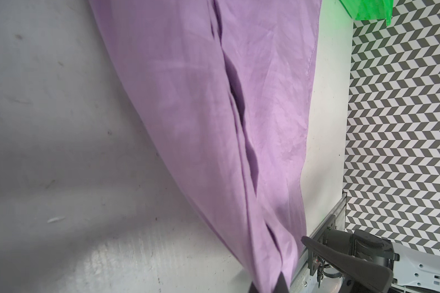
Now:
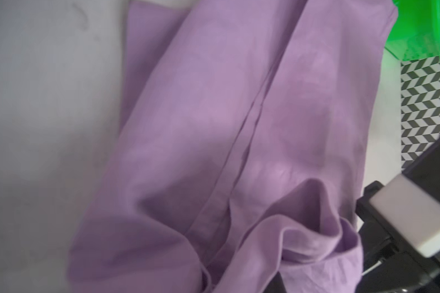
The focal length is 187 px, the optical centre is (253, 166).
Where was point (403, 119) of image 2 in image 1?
[352, 85]
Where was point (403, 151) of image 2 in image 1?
[349, 116]
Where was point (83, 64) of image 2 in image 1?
out of view
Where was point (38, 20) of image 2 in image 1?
out of view
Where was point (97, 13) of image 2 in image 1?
out of view
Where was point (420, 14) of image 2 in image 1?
out of view
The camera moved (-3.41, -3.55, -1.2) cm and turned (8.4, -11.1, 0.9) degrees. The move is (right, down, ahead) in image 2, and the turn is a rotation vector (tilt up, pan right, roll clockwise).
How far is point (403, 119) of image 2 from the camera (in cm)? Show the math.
Match in image 1: (352, 85)
Lens distortion: small, but non-square pixels can throw off triangulation
Depth ≈ 62.0 cm
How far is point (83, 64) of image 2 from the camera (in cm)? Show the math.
Match in image 1: out of view, so can't triangulate
Depth ≈ 7.5 cm
